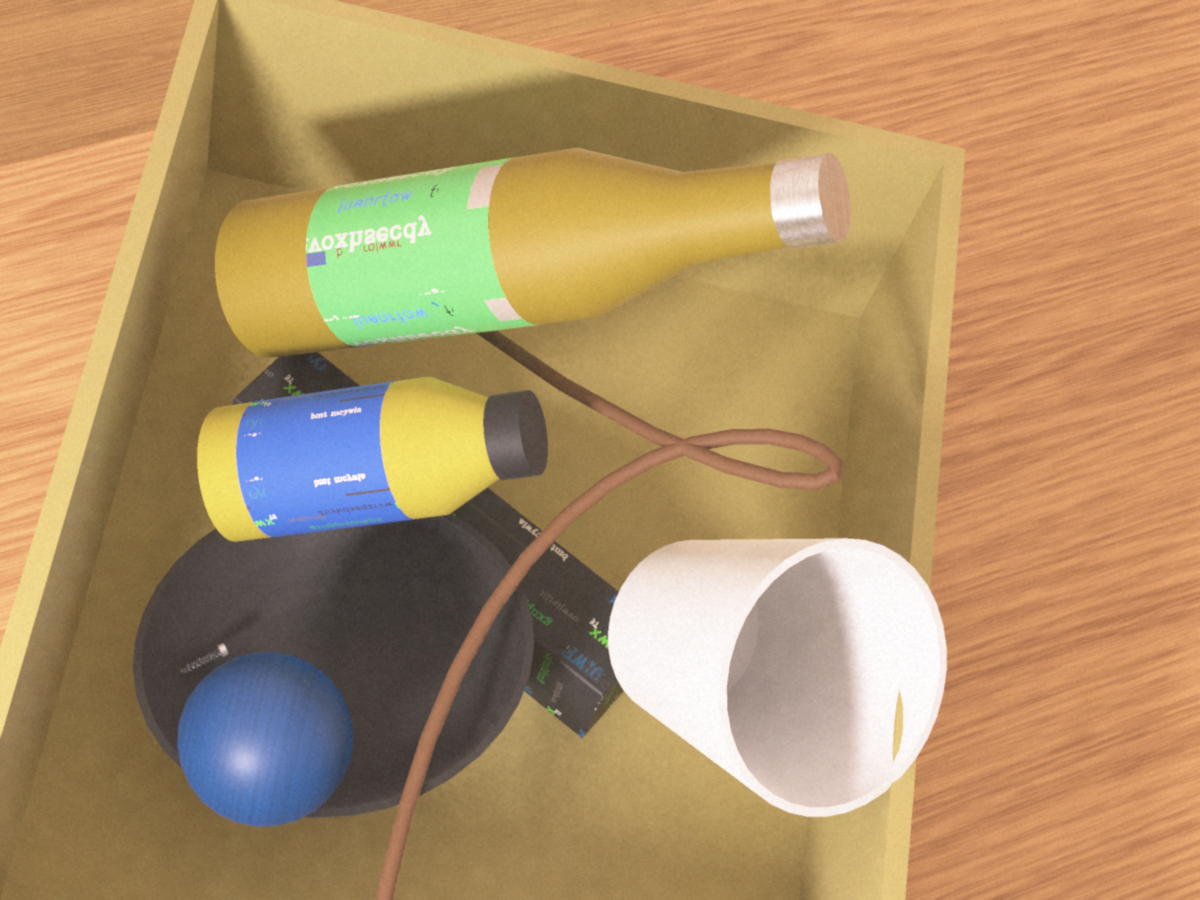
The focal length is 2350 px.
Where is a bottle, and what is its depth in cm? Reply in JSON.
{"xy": [501, 244], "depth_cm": 80.8}
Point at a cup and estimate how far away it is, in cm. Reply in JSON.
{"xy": [785, 662], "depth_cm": 83.8}
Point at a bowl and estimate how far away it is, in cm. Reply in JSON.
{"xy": [356, 632], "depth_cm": 86.5}
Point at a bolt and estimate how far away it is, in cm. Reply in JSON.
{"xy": [205, 659], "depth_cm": 83.8}
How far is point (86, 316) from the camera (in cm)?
94.4
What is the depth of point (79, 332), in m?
0.940
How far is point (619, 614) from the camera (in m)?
0.816
